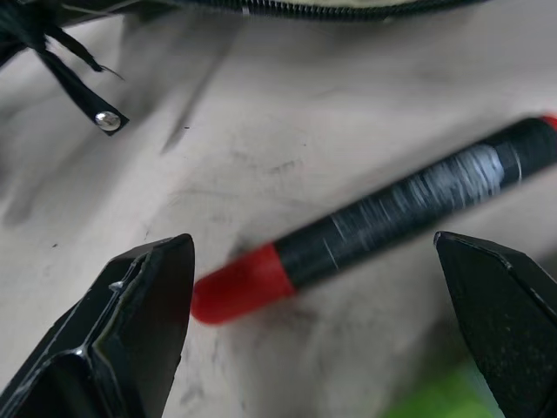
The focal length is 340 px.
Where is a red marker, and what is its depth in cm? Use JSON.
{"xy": [375, 223], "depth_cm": 10.4}
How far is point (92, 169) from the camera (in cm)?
15.1
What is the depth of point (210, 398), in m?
0.10
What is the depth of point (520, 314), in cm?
6.4
